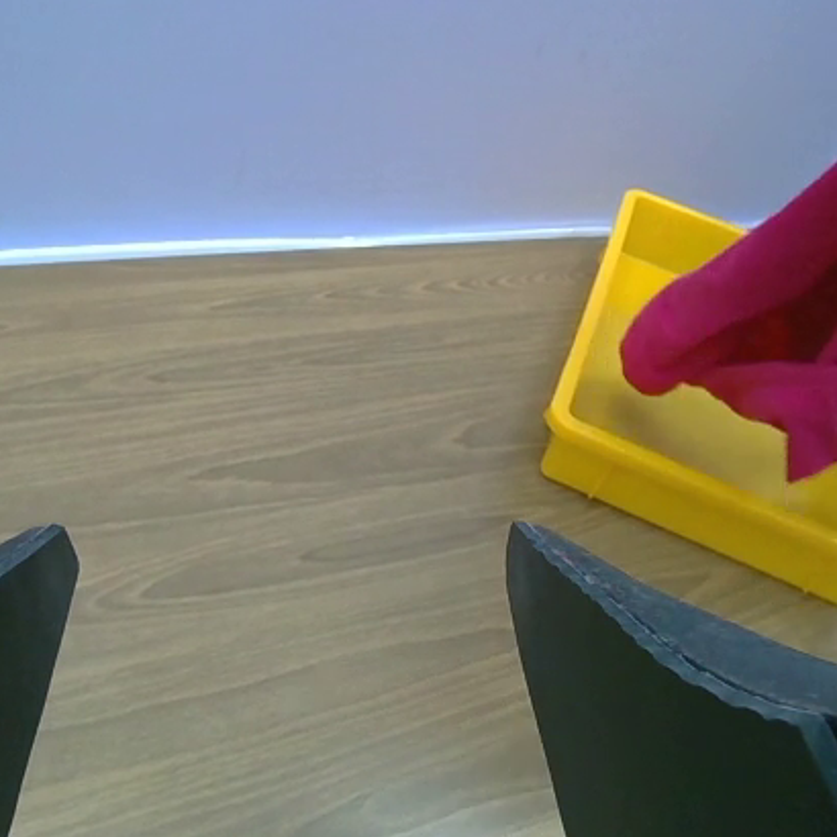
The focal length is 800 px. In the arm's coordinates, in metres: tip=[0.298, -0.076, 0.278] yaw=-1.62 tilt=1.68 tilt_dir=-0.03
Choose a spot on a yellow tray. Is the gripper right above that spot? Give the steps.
Yellow tray: at (621, 460)
Spot straight below the gripper: below the image
Offset right in the image ≈ 0.230 m
Offset up in the image ≈ 0.258 m
Image right, in the arm's axes = (cos(yaw), sin(yaw)) = (cos(-1.62), sin(-1.62)) = (-0.049, -0.999)
Image up, in the arm's axes = (-sin(yaw), cos(yaw)) = (0.999, -0.049)
Move = offset right × image right + offset up × image up = 0.230 × (-0.049, -0.999) + 0.258 × (0.999, -0.049) = (0.246, -0.242) m
New position = tip + move = (0.298, -0.076) + (0.246, -0.242) = (0.544, -0.318) m
Length of the move = √(0.246² + (-0.242)²) = 0.345 m
Lined up (within 0.02 m)? 0.345 ≥ 0.02, so no
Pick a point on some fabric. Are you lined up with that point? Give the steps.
Fabric: at (833, 307)
Spot straight below the gripper: below the image
Offset right in the image ≈ 0.287 m
Offset up in the image ≈ 0.249 m
Image right, in the arm's axes = (cos(yaw), sin(yaw)) = (cos(-1.62), sin(-1.62)) = (-0.049, -0.999)
Image up, in the arm's axes = (-sin(yaw), cos(yaw)) = (0.999, -0.049)
Move = offset right × image right + offset up × image up = 0.287 × (-0.049, -0.999) + 0.249 × (0.999, -0.049) = (0.235, -0.299) m
New position = tip + move = (0.298, -0.076) + (0.235, -0.299) = (0.533, -0.375) m
Length of the move = √(0.235² + (-0.299)²) = 0.380 m
Lined up (within 0.02 m)? 0.380 ≥ 0.02, so no
